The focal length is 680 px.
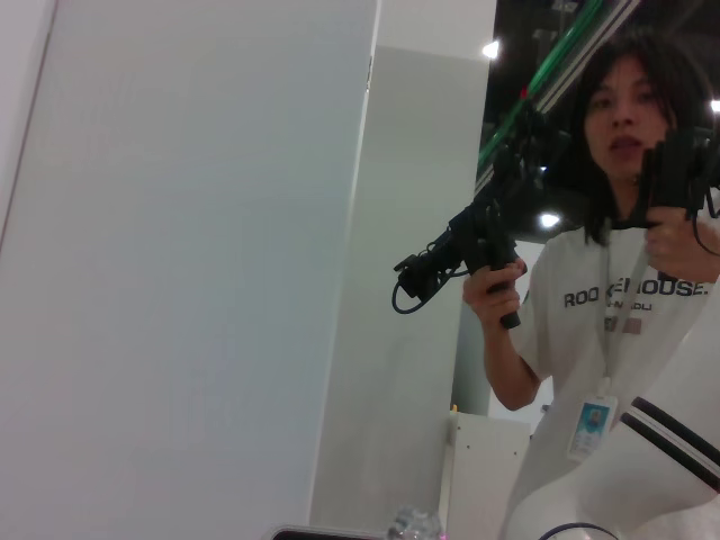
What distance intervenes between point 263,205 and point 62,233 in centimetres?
22.6

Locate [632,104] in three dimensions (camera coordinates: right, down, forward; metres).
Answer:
(0.416, -0.252, 1.026)

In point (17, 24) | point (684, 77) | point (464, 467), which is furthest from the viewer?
point (464, 467)

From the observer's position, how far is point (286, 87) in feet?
2.742

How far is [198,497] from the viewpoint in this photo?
75.7 centimetres

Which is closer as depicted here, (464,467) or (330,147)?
(330,147)

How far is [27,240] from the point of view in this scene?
2.523ft

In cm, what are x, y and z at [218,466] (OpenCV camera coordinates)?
(-14.8, 21.4, 76.5)

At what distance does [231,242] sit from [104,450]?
0.267 metres

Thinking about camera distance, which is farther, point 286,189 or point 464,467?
point 464,467

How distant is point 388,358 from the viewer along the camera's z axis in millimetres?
1811

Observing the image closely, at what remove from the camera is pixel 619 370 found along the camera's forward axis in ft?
3.231

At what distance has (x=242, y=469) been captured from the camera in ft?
2.519

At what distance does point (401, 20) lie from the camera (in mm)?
1948

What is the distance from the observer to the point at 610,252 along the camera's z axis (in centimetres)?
106.3

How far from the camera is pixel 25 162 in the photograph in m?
0.781

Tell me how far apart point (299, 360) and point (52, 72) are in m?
0.439

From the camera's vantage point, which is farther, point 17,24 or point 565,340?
point 565,340

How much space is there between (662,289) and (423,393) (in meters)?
0.919

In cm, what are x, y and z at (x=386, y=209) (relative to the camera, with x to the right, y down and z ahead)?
(9.4, -17.5, 187.1)

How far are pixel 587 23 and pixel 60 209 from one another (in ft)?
11.292

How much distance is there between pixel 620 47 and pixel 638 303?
1.278ft

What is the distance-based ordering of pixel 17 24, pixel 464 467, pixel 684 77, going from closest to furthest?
1. pixel 17 24
2. pixel 684 77
3. pixel 464 467
